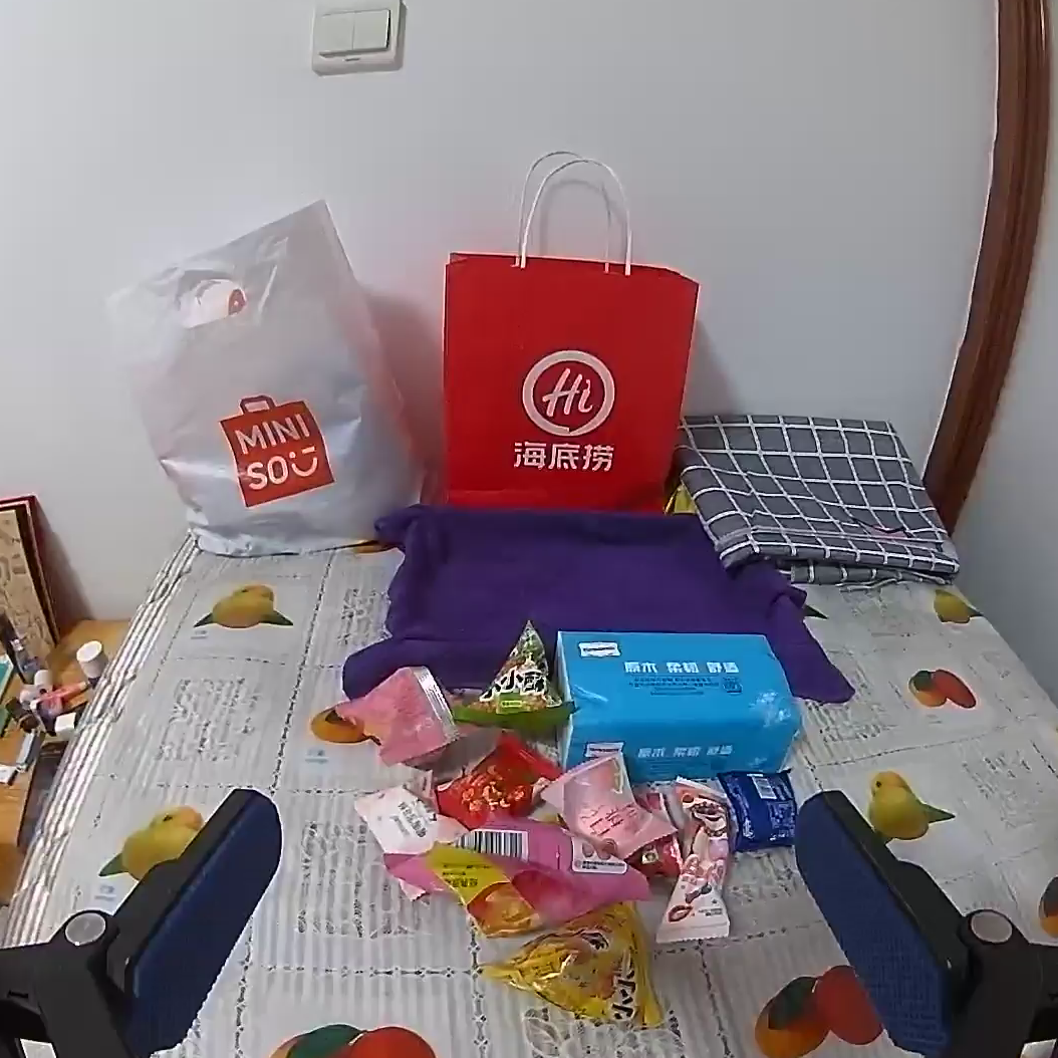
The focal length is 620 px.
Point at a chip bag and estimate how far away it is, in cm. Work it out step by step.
Location: (525, 699)
Edge pixels: (498, 673), (559, 725)
Apparent size = √((559 - 498)² + (725 - 673)²) = 80 px
True size ≈ 4.9 cm
Distance = focal length · true size / apparent size = 620 · 4.9 / 80 = 38.0 cm
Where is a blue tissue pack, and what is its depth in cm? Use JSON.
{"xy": [687, 703], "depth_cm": 37.5}
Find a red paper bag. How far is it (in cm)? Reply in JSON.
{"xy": [563, 358], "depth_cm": 52.0}
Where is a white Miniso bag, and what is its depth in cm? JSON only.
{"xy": [251, 354], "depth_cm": 43.0}
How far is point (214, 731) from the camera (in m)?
0.390
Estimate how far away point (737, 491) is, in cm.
61.4
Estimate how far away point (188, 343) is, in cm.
41.1
